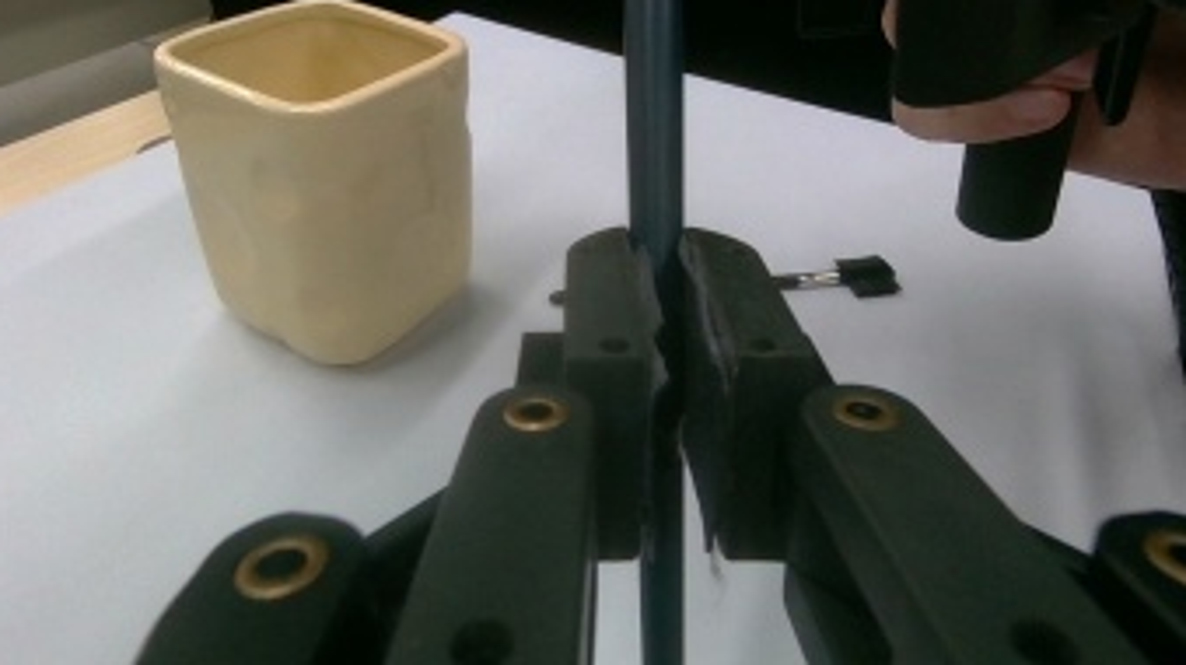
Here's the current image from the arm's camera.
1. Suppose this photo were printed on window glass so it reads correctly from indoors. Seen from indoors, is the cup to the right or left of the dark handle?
Left
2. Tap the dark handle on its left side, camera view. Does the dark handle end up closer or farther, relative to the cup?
Farther
